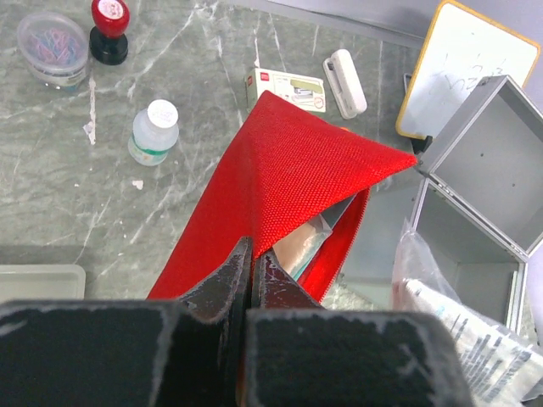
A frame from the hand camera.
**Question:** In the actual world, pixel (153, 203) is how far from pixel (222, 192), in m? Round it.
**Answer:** 0.24

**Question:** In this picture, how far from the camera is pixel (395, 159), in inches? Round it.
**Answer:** 5

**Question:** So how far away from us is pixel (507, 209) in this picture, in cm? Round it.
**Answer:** 53

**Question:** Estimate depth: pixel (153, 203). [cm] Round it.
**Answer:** 39

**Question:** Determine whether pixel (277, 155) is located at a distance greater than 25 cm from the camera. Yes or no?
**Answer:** No

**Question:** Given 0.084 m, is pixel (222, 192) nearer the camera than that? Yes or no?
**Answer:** No

